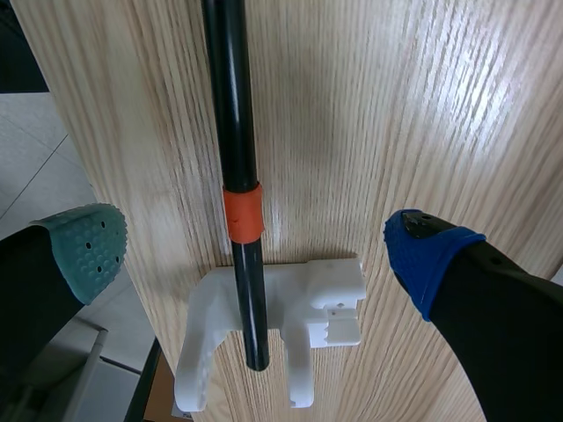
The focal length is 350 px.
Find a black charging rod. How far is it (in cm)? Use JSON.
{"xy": [230, 132], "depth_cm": 10.1}
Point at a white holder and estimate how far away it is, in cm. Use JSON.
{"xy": [300, 360], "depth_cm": 13.9}
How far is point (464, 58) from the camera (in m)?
0.114
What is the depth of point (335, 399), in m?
0.272
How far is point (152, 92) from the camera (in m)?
0.119
